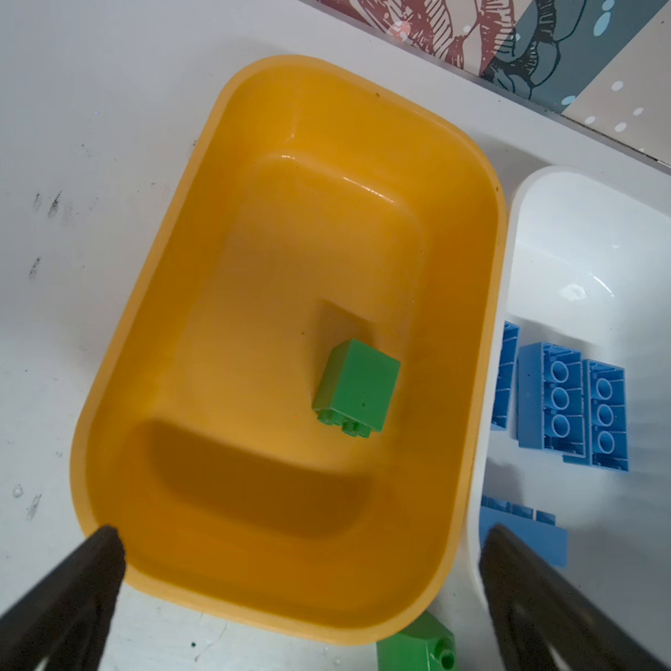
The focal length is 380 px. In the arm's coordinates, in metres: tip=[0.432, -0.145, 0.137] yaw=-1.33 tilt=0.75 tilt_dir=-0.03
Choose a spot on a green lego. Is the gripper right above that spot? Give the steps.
Green lego: at (351, 401)
Going straight down, the gripper lands at: (243, 482)
Gap right in the image ≈ 0.052 m
Gap up in the image ≈ 0.039 m
Image right, in the arm's axes = (cos(yaw), sin(yaw)) = (cos(-1.33), sin(-1.33)) = (0.238, -0.971)
Image up, in the arm's axes = (-sin(yaw), cos(yaw)) = (0.971, 0.238)
Move = gap right × image right + gap up × image up = 0.052 × (0.238, -0.971) + 0.039 × (0.971, 0.238) = (0.050, -0.041) m
Goal = tip + move = (0.432, -0.145) + (0.050, -0.041) = (0.482, -0.186) m
Length of the move = √(0.050² + (-0.041)²) = 0.065 m
Lined up (within 0.02 m)? 0.065 ≥ 0.02, so no
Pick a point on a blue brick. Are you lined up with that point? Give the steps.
Blue brick: at (549, 364)
Going straight down, the gripper lands at: (243, 482)
Gap right in the image ≈ 0.191 m
Gap up in the image ≈ 0.062 m
Image right, in the arm's axes = (cos(yaw), sin(yaw)) = (cos(-1.33), sin(-1.33)) = (0.238, -0.971)
Image up, in the arm's axes = (-sin(yaw), cos(yaw)) = (0.971, 0.238)
Move = gap right × image right + gap up × image up = 0.191 × (0.238, -0.971) + 0.062 × (0.971, 0.238) = (0.106, -0.171) m
Goal = tip + move = (0.432, -0.145) + (0.106, -0.171) = (0.538, -0.316) m
Length of the move = √(0.106² + (-0.171)²) = 0.201 m
Lined up (within 0.02 m)? 0.201 ≥ 0.02, so no
